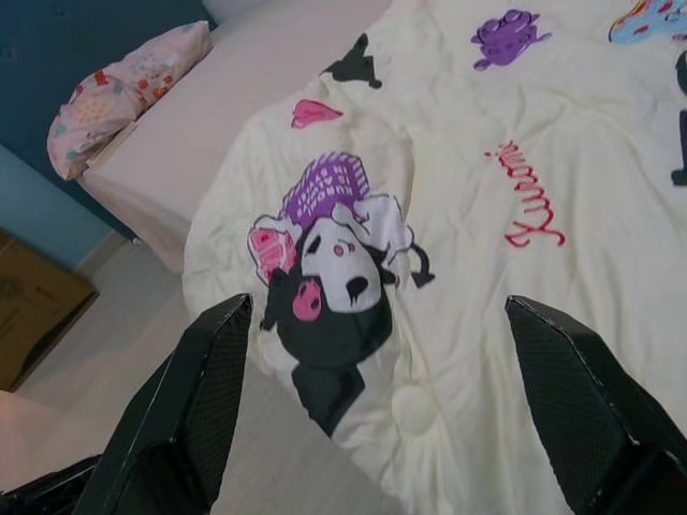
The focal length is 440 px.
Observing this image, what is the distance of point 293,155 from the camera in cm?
52.8

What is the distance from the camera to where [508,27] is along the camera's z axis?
59.5 cm

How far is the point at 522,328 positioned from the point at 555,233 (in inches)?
10.97

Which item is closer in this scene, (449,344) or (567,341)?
(567,341)

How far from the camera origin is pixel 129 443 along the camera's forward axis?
0.07m

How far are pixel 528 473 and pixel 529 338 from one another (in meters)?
0.23

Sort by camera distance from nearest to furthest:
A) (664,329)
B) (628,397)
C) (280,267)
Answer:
(628,397) → (664,329) → (280,267)

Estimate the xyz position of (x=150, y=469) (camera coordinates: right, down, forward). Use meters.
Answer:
(-0.028, 0.032, 0.067)

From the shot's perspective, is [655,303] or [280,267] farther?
[280,267]

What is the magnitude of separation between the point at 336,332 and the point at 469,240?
14.0 centimetres

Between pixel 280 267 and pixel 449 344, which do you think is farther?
pixel 280 267

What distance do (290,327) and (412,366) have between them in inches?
4.90

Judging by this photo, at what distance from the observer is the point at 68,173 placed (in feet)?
4.10

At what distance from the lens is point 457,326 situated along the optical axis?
1.138 ft

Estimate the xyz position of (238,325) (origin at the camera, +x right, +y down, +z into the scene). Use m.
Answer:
(-0.023, 0.016, 0.103)

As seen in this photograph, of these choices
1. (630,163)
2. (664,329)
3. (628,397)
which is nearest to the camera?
(628,397)

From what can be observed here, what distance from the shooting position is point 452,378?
330 millimetres

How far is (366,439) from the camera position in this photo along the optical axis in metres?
0.34

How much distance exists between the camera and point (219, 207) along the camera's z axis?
57.9 centimetres

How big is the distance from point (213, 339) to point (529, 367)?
0.230ft

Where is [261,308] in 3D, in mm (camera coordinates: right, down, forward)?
(-82, 56, 473)

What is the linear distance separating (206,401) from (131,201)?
0.92 metres

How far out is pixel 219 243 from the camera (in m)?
0.56
